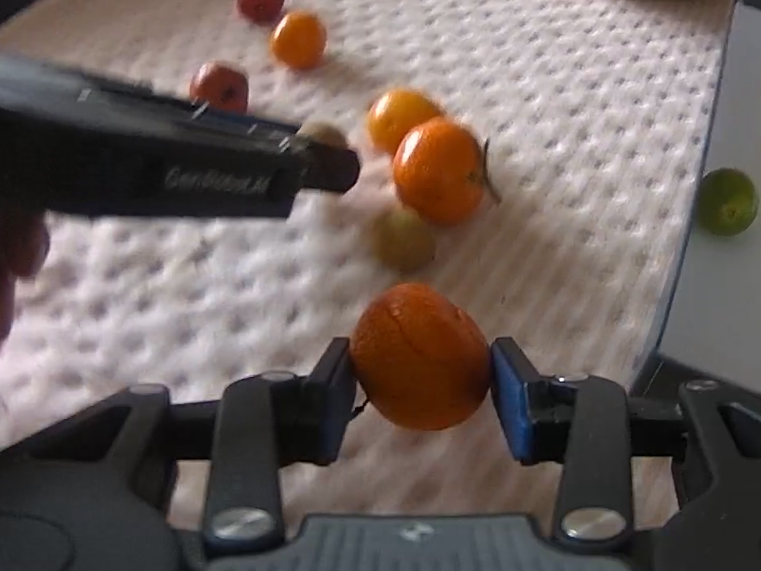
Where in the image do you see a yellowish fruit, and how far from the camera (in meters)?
(403, 238), 0.227m
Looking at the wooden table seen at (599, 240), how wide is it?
not in the image
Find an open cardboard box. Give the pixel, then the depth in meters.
not in frame
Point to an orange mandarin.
(420, 357)
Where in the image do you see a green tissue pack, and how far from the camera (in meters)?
green tissue pack not visible
